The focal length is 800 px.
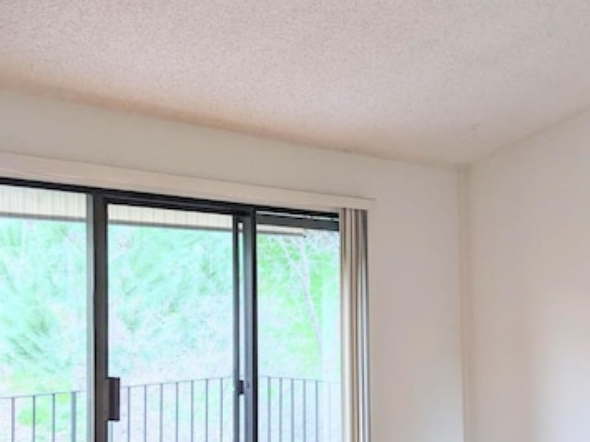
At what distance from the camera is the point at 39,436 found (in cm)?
390

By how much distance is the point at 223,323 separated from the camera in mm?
4489

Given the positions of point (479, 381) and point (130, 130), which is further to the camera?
point (479, 381)

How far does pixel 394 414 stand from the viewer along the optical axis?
5.22 metres

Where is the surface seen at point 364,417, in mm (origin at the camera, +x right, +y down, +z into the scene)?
(429, 1219, 4887)

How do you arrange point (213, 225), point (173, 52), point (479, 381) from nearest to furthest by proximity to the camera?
point (173, 52) → point (213, 225) → point (479, 381)

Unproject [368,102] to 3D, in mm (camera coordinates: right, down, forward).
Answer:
(408, -654, 4497)

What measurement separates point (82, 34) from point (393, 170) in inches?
101

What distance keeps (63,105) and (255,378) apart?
1.74 m

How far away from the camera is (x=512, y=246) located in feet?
18.1

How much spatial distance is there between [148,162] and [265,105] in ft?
2.18

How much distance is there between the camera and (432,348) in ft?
18.2

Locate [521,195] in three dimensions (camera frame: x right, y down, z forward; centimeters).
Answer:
(157, -18, 548)

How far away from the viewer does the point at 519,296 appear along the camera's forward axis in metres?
5.45

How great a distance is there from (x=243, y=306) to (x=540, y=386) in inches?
85.7

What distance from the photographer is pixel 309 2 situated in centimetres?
345

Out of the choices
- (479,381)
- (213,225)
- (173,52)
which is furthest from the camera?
(479,381)

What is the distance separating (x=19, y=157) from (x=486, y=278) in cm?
332

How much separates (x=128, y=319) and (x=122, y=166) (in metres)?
0.76

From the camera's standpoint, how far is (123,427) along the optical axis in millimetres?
4077

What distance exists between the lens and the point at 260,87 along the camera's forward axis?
410 cm

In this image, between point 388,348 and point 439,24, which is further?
point 388,348
